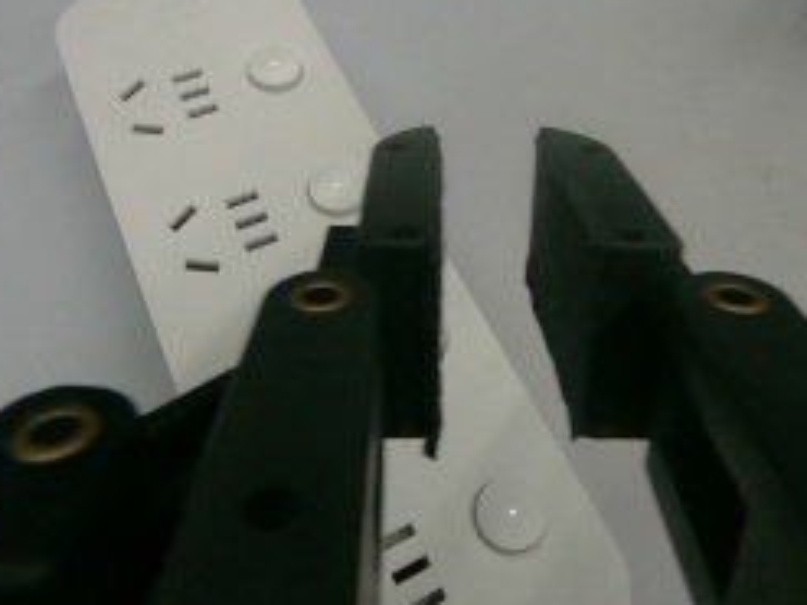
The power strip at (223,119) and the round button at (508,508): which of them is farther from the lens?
power strip
